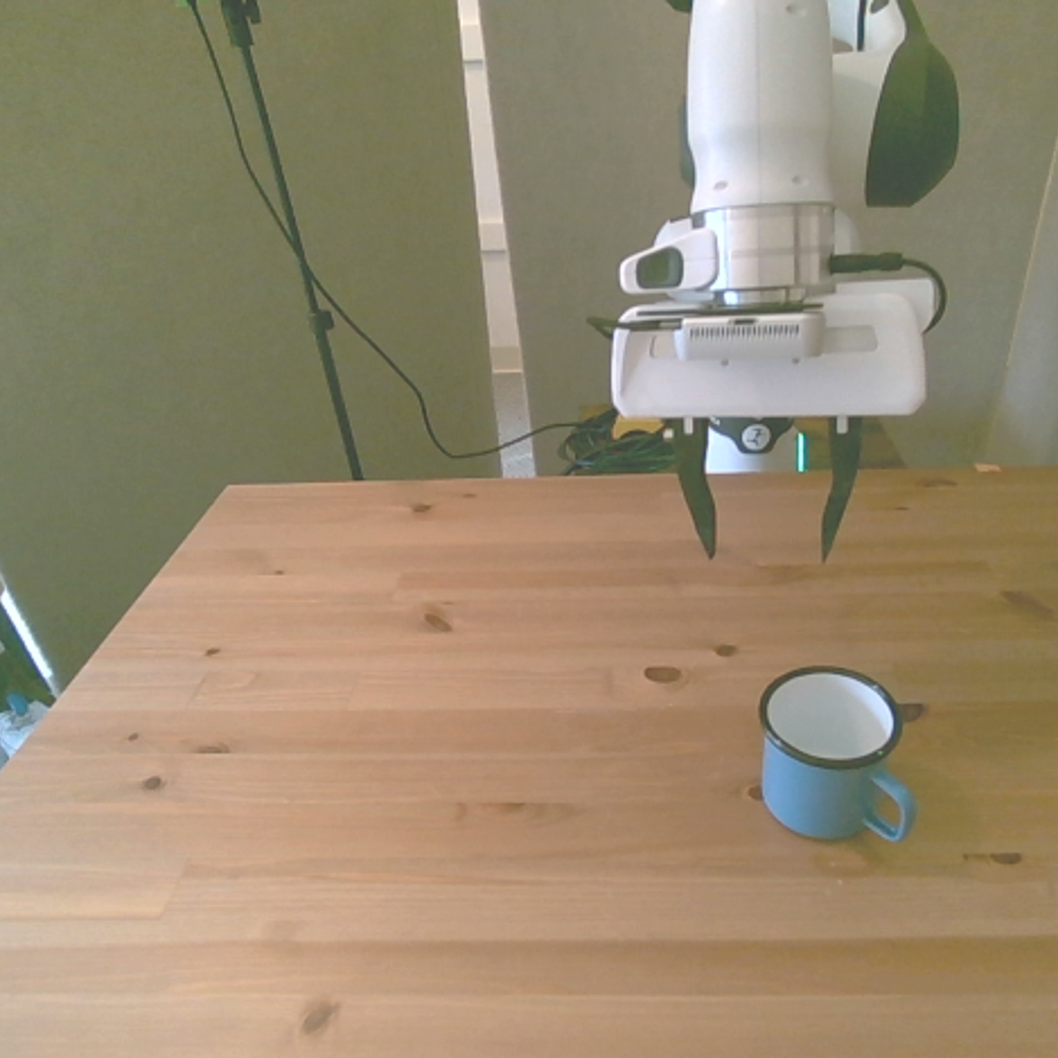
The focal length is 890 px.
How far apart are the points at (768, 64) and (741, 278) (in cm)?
11.2
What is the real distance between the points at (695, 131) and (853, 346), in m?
0.16
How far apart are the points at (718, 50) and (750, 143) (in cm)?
5.2
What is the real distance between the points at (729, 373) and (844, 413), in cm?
7.6
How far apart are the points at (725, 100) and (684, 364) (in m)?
0.15
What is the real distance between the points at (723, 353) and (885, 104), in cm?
18.2
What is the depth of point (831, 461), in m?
0.57
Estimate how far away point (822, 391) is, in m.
0.55
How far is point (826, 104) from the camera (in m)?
0.50
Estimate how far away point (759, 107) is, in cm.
48.9
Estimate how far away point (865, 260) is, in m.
0.53
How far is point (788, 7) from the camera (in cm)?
47.8
